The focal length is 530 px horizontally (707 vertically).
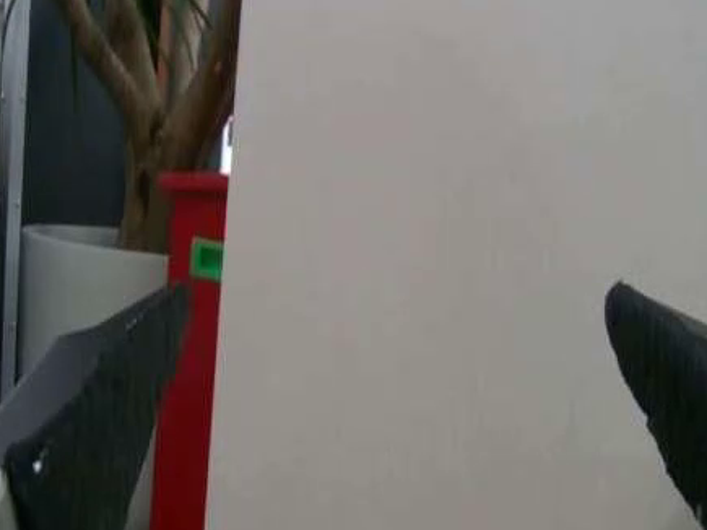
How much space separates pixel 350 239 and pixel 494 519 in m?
0.23

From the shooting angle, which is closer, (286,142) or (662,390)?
(662,390)

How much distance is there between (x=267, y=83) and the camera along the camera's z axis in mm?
524

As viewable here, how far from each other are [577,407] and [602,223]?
0.12 metres

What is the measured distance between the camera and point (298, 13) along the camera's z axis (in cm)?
51.6

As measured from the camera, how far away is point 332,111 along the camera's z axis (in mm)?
504

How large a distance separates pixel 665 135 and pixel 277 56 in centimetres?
34.7

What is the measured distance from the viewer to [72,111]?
1149mm

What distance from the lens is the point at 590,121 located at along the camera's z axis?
1.425 feet

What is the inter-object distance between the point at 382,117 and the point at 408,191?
57mm

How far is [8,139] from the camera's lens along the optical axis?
3.372 feet

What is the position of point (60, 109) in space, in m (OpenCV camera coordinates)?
(-0.622, -0.247, 1.128)

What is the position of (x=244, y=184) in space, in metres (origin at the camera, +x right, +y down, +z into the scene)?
(-0.108, -0.060, 0.531)

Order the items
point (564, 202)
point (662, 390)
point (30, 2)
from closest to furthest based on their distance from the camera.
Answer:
point (662, 390)
point (564, 202)
point (30, 2)

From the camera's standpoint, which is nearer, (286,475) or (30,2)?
(286,475)

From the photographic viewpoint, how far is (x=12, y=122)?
1.03 meters

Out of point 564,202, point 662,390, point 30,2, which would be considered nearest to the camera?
point 662,390

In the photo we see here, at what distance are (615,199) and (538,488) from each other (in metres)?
0.19

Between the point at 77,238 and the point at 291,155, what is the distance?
2.393 feet

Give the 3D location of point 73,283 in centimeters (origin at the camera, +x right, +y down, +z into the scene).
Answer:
(-42.4, 2.2, 79.7)

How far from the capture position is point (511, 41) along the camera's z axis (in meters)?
0.45

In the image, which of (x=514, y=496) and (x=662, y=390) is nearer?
(x=662, y=390)

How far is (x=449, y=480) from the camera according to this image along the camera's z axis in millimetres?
466
